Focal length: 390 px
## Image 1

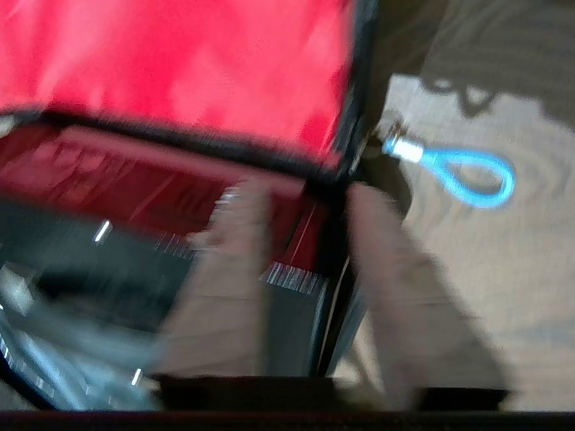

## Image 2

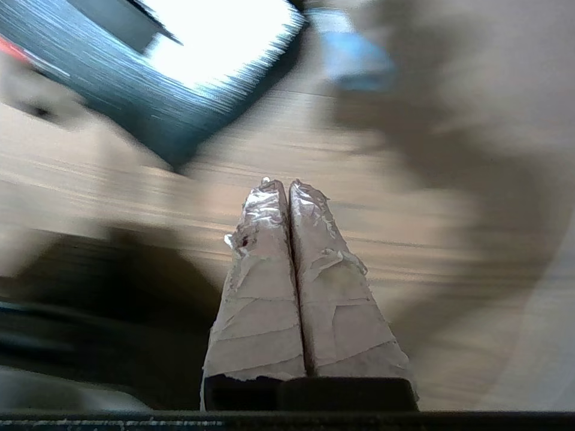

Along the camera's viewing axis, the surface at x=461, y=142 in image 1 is 29.1 cm out.
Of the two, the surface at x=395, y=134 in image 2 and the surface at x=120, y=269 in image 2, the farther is the surface at x=120, y=269 in image 2.
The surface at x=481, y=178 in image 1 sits 30.3 cm from the camera.
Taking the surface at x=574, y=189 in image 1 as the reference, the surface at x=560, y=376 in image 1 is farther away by 10.8 cm.
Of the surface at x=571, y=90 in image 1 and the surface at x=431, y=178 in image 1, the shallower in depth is the surface at x=571, y=90 in image 1.
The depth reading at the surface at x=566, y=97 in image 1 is 25.6 cm.
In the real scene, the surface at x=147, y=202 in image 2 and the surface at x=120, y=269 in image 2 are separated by 12.3 cm, point to point.
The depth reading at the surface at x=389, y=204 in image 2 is 52.8 cm.
